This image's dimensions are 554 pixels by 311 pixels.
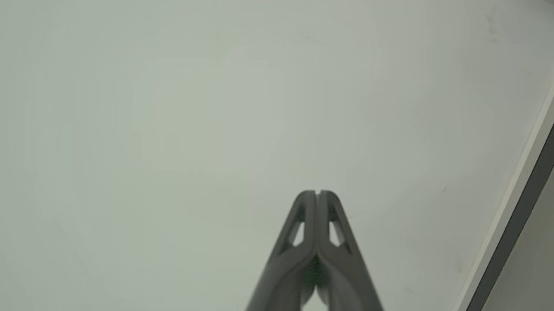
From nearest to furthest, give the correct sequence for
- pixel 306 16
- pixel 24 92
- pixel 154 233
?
pixel 306 16
pixel 24 92
pixel 154 233

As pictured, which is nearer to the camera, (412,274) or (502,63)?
(502,63)

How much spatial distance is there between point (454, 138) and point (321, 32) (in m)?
0.29

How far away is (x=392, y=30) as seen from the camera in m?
0.50

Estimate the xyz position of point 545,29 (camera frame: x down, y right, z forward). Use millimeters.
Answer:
(-194, 404, 480)

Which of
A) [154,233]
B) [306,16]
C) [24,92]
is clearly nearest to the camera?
[306,16]

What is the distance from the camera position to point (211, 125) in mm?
585

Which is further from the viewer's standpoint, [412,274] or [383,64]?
[412,274]

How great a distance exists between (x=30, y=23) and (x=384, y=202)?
2.029 feet

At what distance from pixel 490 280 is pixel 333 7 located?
65.3 centimetres

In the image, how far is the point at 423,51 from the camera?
0.51 meters

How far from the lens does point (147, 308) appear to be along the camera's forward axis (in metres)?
0.78

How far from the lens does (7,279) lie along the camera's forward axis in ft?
2.47

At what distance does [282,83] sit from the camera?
54.6 centimetres

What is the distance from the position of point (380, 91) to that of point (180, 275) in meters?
0.54

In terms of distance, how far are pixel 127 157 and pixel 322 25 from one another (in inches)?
15.23

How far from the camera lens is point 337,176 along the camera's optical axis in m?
0.61

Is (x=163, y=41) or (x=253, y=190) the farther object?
(x=253, y=190)

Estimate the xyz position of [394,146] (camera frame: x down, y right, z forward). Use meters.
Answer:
(-0.017, 0.200, 0.577)

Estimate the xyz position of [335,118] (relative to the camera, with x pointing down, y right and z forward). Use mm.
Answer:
(-61, 95, 563)

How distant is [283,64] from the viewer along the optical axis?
533mm

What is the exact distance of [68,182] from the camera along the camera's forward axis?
2.126ft

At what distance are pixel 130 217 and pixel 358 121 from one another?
454 mm
